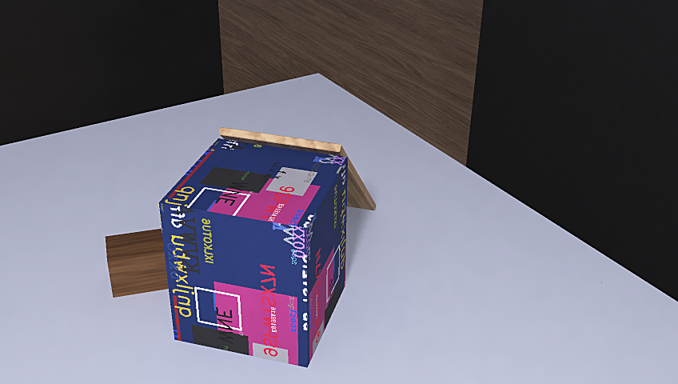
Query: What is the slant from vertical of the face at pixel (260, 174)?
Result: ~90 degrees
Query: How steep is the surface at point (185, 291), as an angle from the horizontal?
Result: ~90 degrees
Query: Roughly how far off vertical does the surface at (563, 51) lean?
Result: ~0 degrees
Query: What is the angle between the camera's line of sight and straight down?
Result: ~59 degrees
